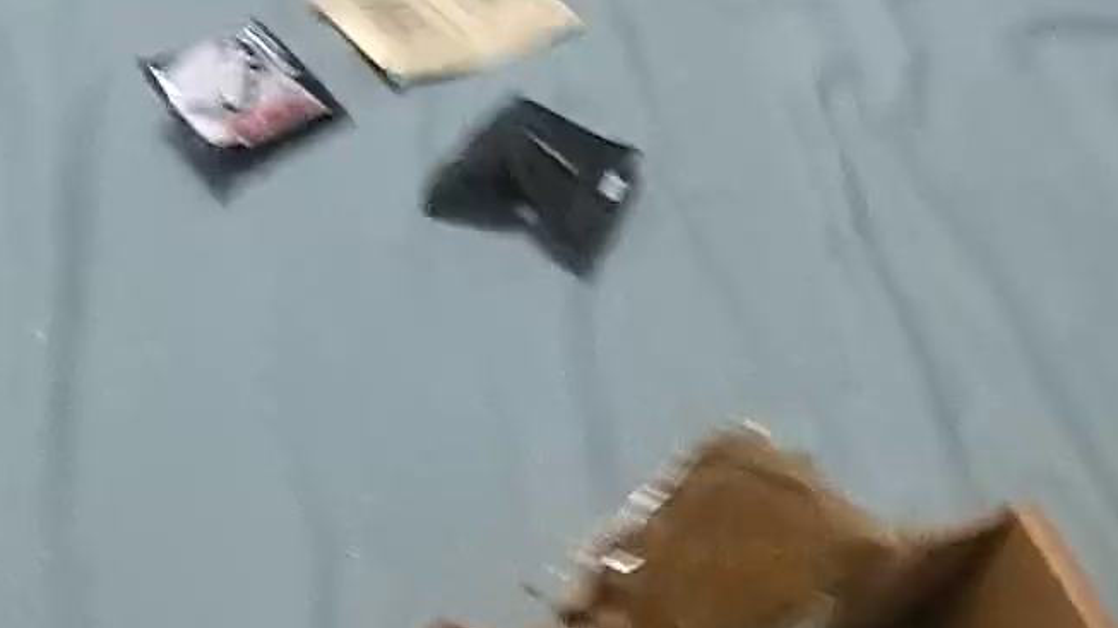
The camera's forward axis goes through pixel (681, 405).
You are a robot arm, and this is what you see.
Along the camera axes (x right, y down, z forward), how far is the flat beige paper sachet from the camera in each direction? Give signed values in millimeters.

[-101, -177, 424]

